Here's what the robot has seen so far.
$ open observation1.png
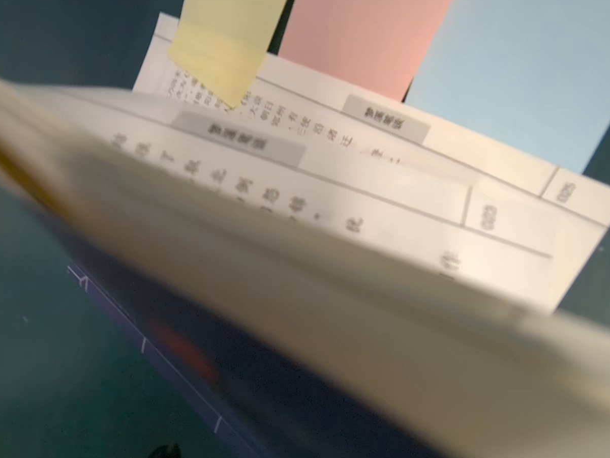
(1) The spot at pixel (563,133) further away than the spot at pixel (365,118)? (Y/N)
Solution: N
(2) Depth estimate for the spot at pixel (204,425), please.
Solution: 0.141 m
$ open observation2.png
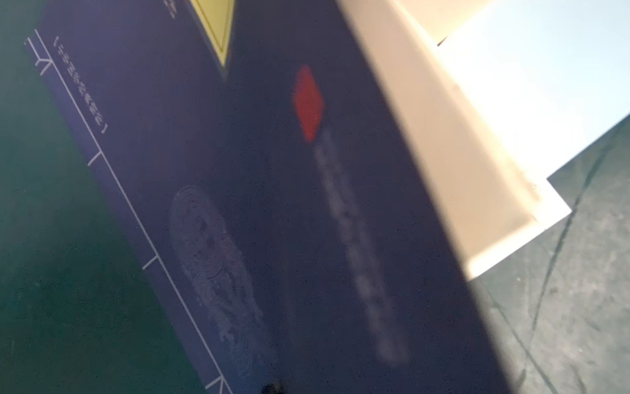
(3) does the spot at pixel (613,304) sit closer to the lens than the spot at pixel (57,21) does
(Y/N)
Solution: Y
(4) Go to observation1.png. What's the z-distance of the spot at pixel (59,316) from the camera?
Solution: 0.186 m
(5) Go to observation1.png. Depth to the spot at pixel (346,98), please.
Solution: 0.125 m
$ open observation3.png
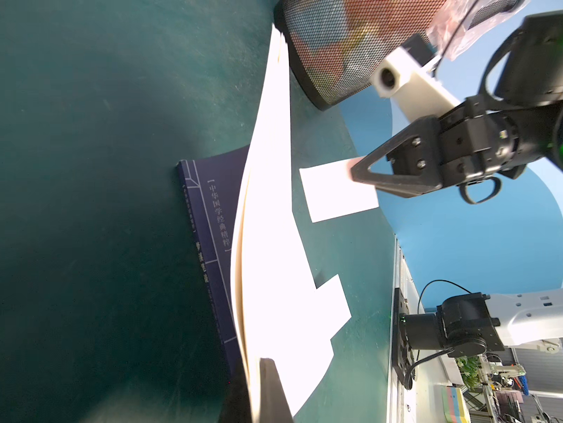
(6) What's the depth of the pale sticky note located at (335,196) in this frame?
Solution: 0.256 m
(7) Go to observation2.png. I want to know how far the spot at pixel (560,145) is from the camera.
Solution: 0.110 m
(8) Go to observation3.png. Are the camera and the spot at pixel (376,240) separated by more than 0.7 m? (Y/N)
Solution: N
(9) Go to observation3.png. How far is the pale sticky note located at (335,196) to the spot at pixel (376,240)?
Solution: 0.310 m
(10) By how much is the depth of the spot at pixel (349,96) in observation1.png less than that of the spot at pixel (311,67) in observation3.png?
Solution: 0.243 m
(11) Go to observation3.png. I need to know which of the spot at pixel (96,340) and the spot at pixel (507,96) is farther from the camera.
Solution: the spot at pixel (507,96)
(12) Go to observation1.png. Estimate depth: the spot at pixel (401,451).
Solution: 0.121 m
